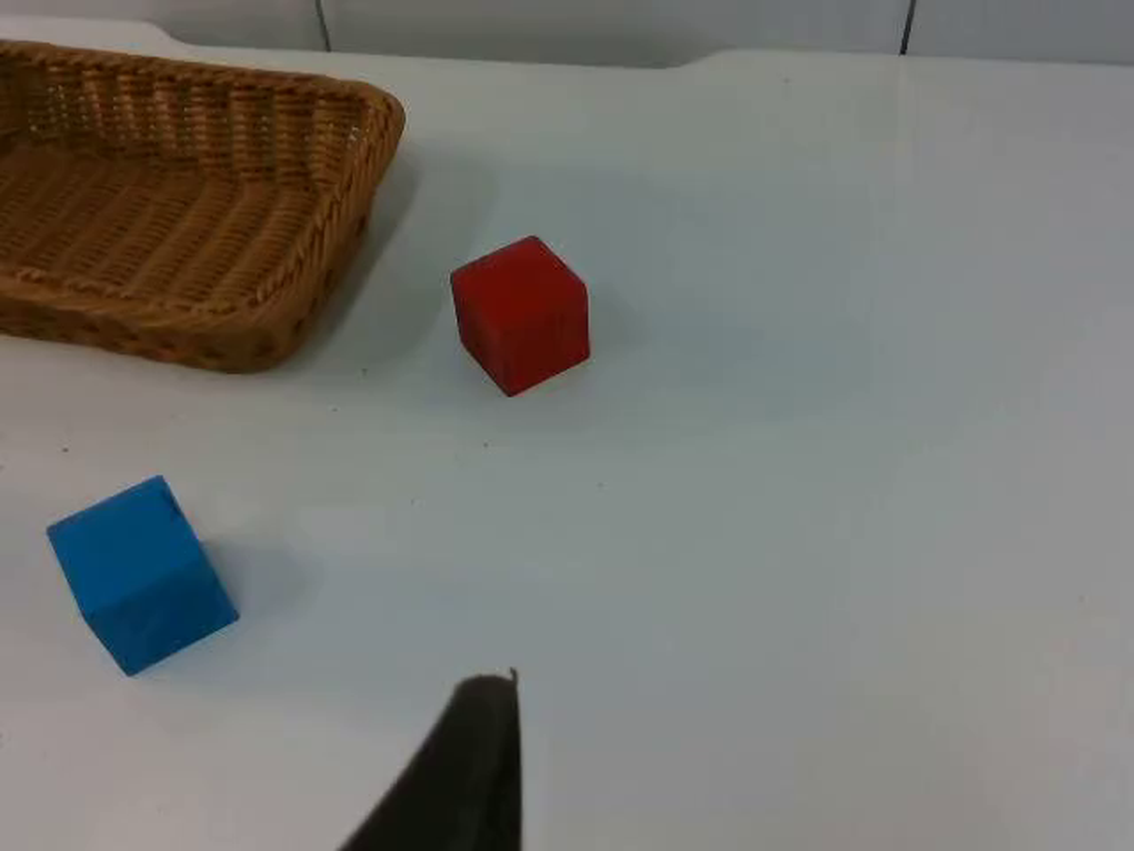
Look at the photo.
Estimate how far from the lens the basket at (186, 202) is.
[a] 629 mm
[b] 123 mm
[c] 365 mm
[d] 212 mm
[a] 629 mm
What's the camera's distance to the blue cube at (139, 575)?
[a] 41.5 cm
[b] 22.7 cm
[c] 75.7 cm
[a] 41.5 cm
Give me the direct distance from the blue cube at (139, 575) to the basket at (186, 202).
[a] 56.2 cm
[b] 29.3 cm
[b] 29.3 cm
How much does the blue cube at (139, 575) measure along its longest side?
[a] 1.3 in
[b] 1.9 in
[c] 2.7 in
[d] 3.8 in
[c] 2.7 in
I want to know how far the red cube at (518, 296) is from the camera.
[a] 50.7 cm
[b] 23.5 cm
[a] 50.7 cm
